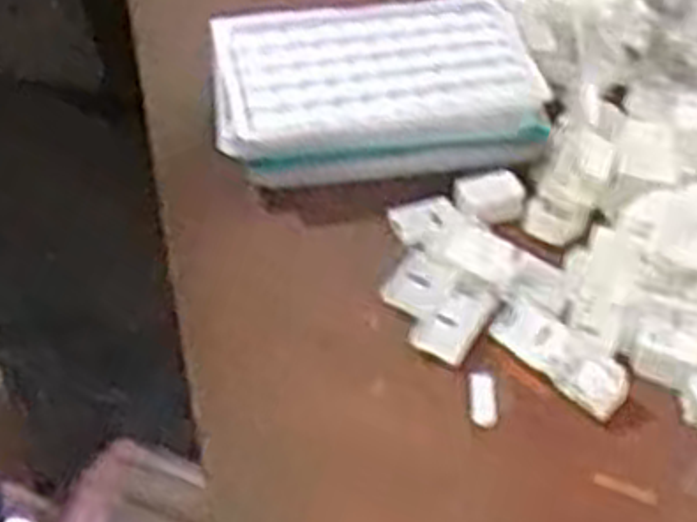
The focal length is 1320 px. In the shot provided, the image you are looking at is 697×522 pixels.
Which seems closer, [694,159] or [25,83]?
[694,159]

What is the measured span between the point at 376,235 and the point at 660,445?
0.499 feet

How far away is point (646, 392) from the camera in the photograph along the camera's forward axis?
469 mm

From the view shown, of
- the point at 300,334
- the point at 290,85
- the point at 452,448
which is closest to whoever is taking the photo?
the point at 452,448

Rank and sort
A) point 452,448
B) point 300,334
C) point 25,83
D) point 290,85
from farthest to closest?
point 25,83
point 290,85
point 300,334
point 452,448

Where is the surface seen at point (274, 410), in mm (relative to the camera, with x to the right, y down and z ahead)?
(-26, 53, 477)

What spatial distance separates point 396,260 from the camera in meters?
0.52

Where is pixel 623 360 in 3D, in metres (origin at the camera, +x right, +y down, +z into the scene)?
(0.100, 0.036, 0.473)

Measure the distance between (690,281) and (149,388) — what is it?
555mm

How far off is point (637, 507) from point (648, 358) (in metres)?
0.06

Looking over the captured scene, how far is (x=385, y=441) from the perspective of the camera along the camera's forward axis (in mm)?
462

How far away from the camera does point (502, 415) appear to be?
0.47 m

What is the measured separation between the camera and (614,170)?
52.5cm

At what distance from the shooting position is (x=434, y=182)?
56.1cm

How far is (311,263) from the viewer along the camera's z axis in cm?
53.2

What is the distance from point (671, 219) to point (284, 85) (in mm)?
176

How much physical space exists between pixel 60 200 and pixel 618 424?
0.59 metres

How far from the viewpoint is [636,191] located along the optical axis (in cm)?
50.6

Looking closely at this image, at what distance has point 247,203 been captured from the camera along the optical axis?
571 mm

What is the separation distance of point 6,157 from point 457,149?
19.24 inches

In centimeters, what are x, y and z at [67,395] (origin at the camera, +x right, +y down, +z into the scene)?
(-19.6, 9.6, 96.8)

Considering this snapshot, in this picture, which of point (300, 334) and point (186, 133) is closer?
point (300, 334)
